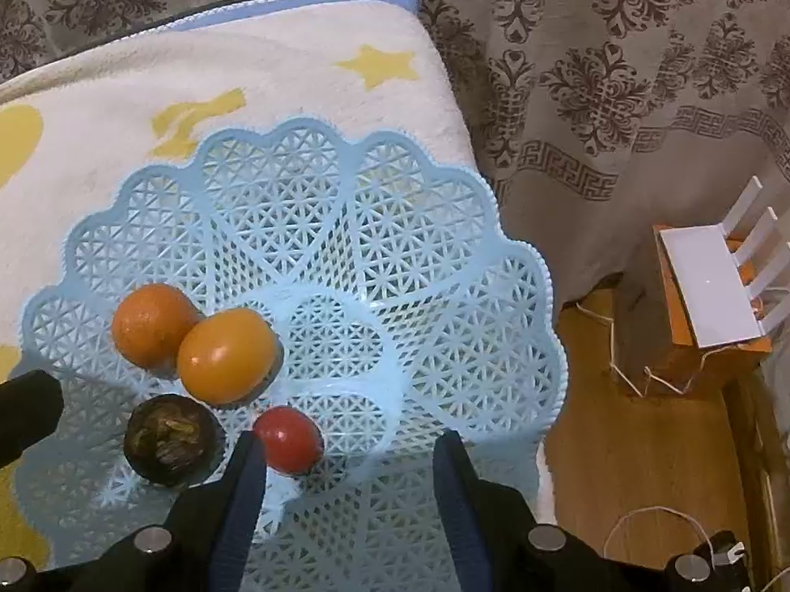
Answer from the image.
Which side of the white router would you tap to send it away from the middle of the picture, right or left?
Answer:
Left.
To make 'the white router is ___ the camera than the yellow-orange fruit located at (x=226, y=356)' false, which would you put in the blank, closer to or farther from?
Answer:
Closer to.
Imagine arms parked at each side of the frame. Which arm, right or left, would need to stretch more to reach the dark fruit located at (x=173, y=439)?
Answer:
Right.
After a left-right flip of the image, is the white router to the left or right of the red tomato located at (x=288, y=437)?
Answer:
Left.
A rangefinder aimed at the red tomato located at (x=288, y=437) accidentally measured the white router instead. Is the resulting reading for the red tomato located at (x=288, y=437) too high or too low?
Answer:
Too high.
